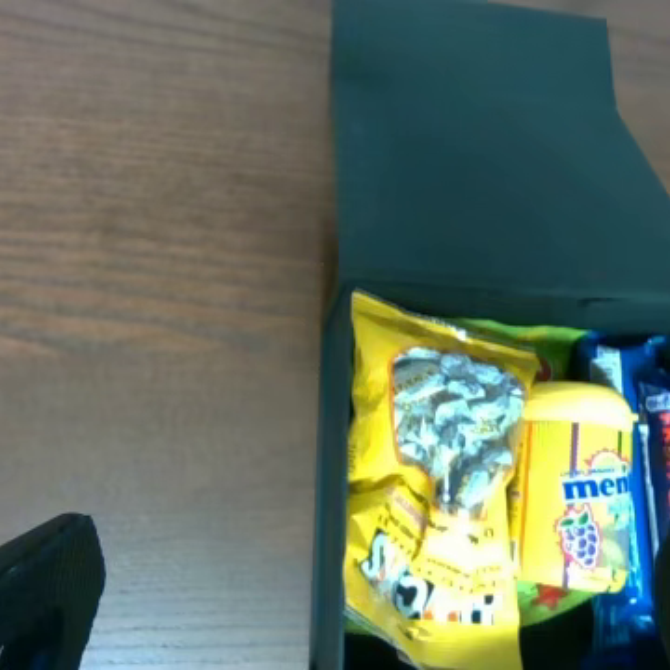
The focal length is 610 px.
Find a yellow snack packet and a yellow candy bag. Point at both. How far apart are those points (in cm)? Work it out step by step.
Yellow snack packet: at (568, 490), depth ≈ 27.2 cm
Yellow candy bag: at (440, 382), depth ≈ 27.0 cm
Gap across the image ≈ 7.6 cm
Depth gap = 27.2 − 27.0 = 0.2 cm
Distance = √(gap across the image² + depth gap²) = √(7.6² + 0.2²) = 7.6 cm
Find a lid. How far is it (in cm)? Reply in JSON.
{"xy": [503, 194], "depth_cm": 32.4}
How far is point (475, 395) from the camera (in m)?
0.274
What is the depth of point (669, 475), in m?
0.291
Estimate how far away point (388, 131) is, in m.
0.348
